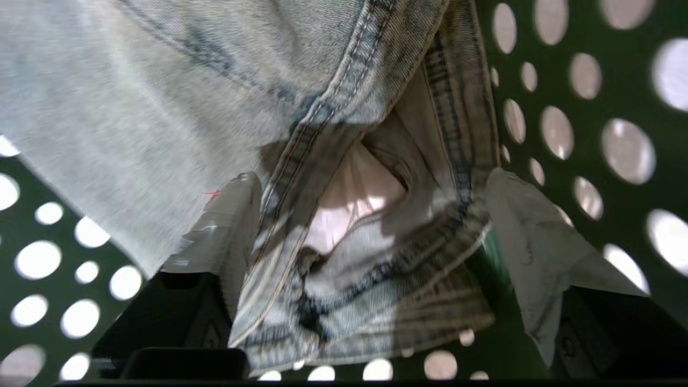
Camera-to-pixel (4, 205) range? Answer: 165 mm
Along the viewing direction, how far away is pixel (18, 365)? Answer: 161 mm
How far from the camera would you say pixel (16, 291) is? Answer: 163 mm
